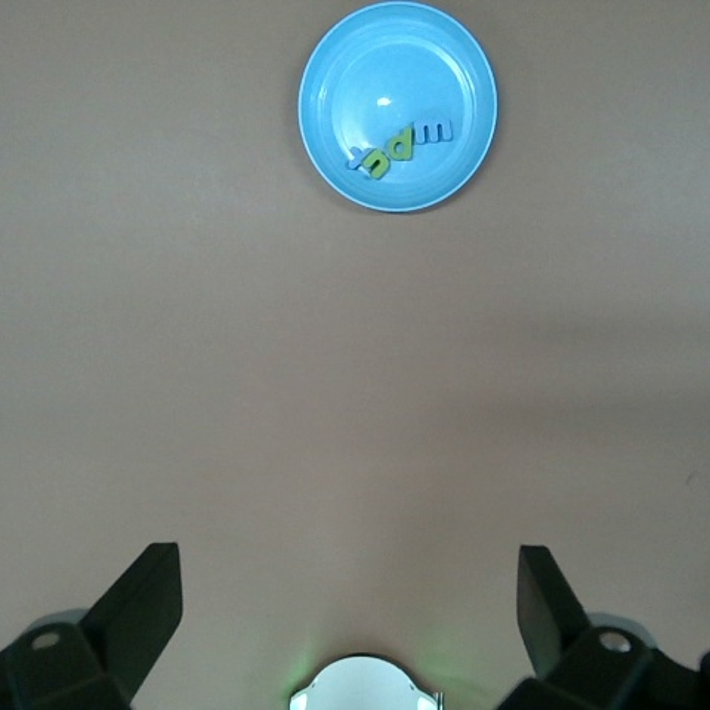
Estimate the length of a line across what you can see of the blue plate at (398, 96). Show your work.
Actual span ≈ 19.8 cm
Edges: (299, 106), (496, 106)
Span in the image = 496 - 299 = 197 px
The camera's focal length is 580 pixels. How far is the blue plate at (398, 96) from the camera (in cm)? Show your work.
Distance = focal length * actual span / span in the image = 580 * 19.8 / 197 = 58.3 cm
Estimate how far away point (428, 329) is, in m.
0.641
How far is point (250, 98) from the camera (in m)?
0.598
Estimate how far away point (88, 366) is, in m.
0.660
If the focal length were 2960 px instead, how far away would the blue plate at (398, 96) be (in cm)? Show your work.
Distance = focal length * actual span / span in the image = 2960 * 19.8 / 197 = 297.5 cm
